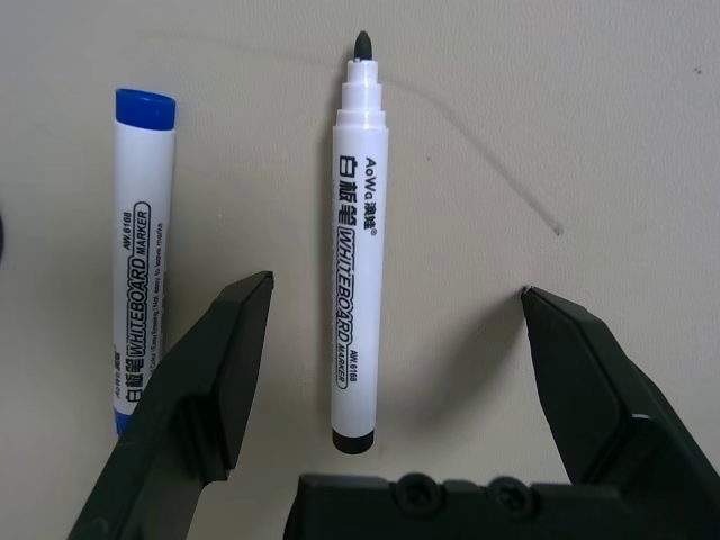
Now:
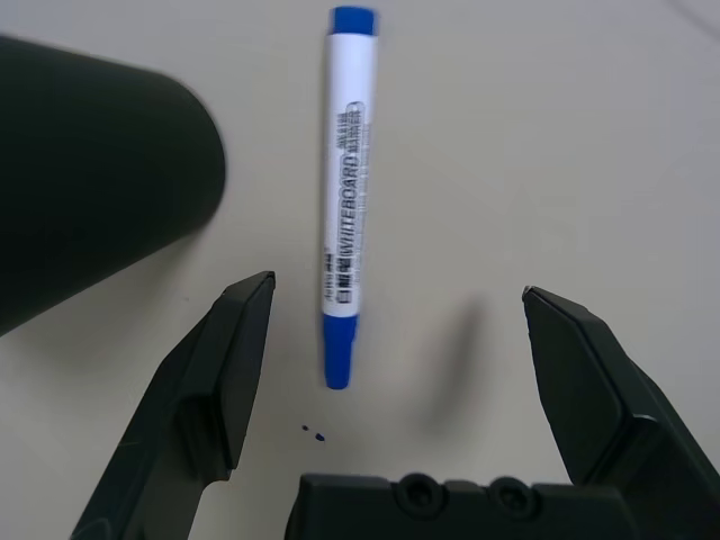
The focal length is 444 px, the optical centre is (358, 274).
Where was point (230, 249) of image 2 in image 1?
[10, 320]
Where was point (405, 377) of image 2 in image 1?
hidden
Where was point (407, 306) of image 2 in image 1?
hidden
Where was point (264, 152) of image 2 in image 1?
[49, 224]
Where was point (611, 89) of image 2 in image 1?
[425, 227]
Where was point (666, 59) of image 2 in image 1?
[479, 209]
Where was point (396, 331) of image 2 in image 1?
hidden
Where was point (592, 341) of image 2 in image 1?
on the gripper
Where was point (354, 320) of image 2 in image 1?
hidden
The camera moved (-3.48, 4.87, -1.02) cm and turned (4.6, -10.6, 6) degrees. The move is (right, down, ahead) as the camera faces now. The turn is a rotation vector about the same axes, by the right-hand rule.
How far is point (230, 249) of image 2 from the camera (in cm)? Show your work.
Same point in image 1: (10, 320)
Lens distortion: small
With the camera's turn undone = (10, 320) rotated by (-4.6, 10.6, -6) degrees = (131, 378)
Disparity in y = 378 - 249 = 129 px
Pixels from centre = 378 - 274 = 104 px
Depth = (focal length * move down - pixels from centre * move ahead) / disparity = (444 * 4.87 - 104 * (-1.02)) / 129 = (2162.28 - (-106.08)) / 129 = 2268.36 / 129 = 17.6 cm
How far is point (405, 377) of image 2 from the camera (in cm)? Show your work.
Same point in image 1: hidden, so can't triangulate
Depth ~ 17.6 cm
